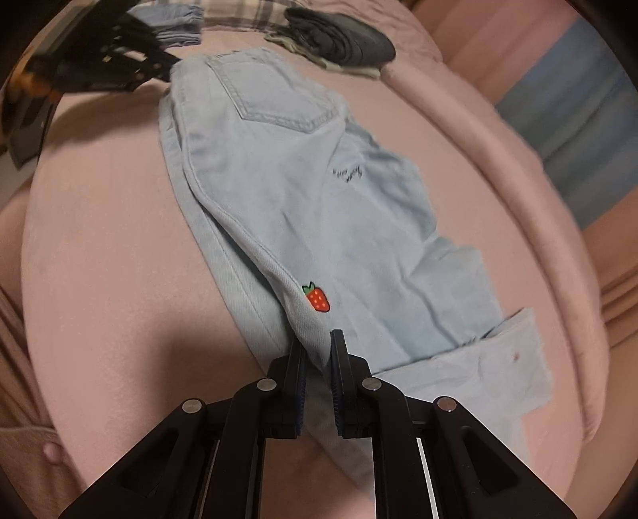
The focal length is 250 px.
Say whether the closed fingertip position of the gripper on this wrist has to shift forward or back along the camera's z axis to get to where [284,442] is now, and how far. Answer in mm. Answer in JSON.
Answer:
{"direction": "back", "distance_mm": 24}

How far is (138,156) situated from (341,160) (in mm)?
177

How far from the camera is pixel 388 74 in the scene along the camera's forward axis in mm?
422

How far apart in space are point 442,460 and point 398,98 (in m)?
0.588

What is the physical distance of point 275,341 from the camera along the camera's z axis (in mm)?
128

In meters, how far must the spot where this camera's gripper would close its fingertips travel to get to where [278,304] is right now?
0.030

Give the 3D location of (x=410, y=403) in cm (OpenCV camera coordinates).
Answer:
(3.1, 4.4, 7.0)

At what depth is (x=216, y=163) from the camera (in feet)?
0.515

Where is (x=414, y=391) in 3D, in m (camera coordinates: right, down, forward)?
(0.064, 0.080, 0.140)

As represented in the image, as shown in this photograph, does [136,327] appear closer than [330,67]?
Yes

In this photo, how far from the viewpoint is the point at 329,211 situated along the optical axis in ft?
0.567

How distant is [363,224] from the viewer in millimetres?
181

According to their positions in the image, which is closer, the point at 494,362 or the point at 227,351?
the point at 227,351

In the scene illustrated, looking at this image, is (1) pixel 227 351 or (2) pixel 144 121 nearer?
(1) pixel 227 351

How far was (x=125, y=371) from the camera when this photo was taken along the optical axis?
0.087 metres

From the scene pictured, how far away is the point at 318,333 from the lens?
4.15 inches

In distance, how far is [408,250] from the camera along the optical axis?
0.188m

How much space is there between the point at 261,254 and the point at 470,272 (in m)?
0.192

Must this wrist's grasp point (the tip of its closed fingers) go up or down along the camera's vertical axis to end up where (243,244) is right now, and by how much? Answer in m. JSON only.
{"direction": "up", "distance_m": 0.052}

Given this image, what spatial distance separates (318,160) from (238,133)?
0.074 meters

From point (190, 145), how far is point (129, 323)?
139mm

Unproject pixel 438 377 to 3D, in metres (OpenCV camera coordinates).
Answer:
(0.088, 0.077, 0.153)

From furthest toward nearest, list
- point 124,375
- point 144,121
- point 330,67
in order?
1. point 330,67
2. point 144,121
3. point 124,375

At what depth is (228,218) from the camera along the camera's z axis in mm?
138

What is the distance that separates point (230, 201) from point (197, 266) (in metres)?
0.048

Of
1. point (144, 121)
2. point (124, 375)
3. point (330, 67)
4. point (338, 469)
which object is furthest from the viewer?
point (330, 67)

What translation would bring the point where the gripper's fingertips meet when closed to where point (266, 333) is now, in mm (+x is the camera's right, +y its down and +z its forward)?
(-30, -3, 0)
